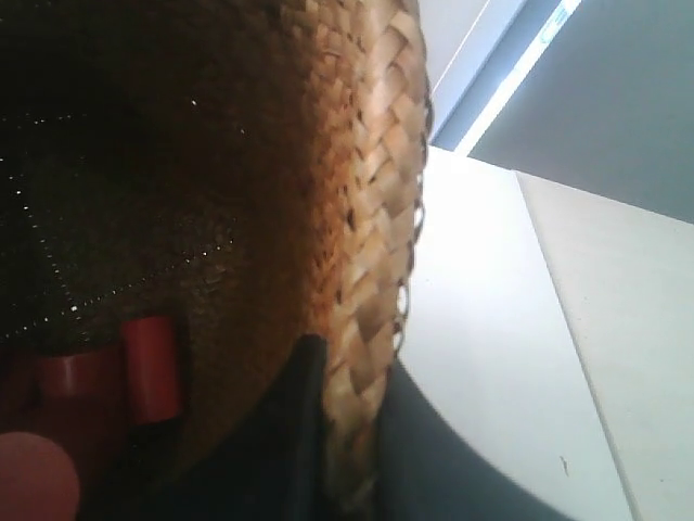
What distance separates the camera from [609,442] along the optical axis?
17.37 inches

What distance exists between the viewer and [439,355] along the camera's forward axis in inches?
17.14

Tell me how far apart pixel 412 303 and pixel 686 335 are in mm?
331

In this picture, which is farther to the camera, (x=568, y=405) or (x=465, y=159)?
(x=465, y=159)

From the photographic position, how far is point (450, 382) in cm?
42.1

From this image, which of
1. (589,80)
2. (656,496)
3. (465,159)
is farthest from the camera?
(589,80)

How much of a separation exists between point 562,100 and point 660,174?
11.40 inches

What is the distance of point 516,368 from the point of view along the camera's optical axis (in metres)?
0.46

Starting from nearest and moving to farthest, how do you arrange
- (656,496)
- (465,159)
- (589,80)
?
1. (656,496)
2. (465,159)
3. (589,80)

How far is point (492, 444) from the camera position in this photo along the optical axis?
398 mm

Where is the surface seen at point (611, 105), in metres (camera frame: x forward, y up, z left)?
(0.955, 0.235, -0.469)

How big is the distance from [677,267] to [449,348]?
39.4cm

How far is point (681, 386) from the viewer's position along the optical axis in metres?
0.52

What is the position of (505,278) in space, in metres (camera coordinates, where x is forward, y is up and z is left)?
(0.529, -0.039, -0.158)

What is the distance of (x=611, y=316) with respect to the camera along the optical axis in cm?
55.1

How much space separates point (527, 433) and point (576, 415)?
0.06 m

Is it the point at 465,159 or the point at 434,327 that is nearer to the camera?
the point at 434,327

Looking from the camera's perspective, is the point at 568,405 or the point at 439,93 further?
the point at 439,93

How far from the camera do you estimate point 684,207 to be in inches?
44.82

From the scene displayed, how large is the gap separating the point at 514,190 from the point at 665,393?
264mm

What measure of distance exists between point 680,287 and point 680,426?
213 mm

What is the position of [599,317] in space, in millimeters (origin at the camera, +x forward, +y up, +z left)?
(543, -79, -255)

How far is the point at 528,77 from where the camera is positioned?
93.7 centimetres
